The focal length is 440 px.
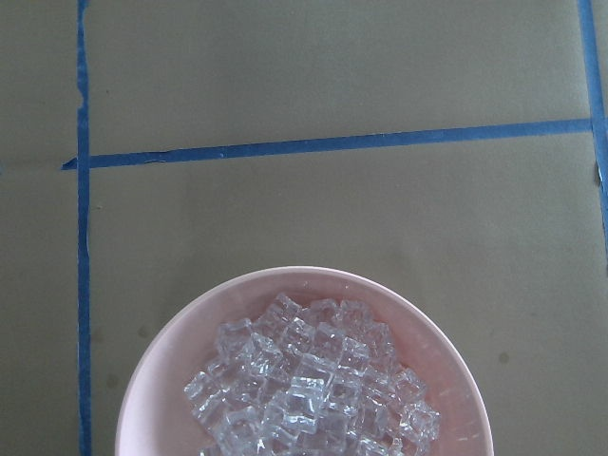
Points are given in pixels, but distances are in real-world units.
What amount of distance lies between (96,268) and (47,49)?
19.0 cm

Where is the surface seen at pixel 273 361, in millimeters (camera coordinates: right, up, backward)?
(-21, -90, -294)

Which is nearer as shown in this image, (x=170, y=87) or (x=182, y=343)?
(x=182, y=343)

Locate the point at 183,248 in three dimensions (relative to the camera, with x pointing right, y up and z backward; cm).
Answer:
(-9.6, -1.7, -34.8)

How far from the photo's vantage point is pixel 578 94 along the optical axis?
33.9 centimetres

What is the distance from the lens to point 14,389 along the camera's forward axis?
347mm

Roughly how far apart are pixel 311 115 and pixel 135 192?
0.154 m

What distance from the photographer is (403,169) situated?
34.3 cm

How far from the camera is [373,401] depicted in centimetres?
28.7

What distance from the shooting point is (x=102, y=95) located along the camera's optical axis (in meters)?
0.362

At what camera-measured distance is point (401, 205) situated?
0.341m

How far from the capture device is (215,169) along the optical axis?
352 mm

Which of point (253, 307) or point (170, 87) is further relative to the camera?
point (170, 87)

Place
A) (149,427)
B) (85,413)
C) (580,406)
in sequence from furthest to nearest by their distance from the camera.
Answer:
(85,413) > (580,406) > (149,427)

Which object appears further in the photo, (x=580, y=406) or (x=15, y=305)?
(x=15, y=305)

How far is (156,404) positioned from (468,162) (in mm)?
279

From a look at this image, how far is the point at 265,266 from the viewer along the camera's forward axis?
13.52 inches

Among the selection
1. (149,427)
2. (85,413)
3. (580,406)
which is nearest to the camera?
(149,427)

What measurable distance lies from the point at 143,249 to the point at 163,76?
142 mm

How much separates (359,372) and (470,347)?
0.097 m

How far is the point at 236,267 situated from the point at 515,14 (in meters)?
0.298

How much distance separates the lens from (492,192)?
1.106 feet

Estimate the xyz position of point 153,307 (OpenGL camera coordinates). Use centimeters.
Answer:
(-12.0, -6.4, -34.6)
